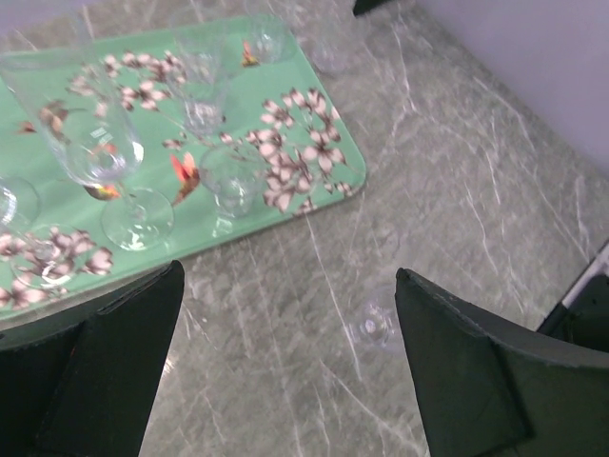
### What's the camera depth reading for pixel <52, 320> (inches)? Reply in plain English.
It's about 3.6in away.

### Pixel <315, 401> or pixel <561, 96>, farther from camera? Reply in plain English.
My answer is pixel <561, 96>.

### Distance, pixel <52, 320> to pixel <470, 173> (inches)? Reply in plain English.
Just about 21.0in.

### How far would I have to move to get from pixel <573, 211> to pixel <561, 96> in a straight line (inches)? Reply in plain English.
7.4in

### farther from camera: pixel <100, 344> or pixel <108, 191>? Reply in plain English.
I think pixel <108, 191>.

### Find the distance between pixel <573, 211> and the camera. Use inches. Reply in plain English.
21.0in from the camera.

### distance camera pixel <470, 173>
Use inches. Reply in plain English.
That's 20.5in.

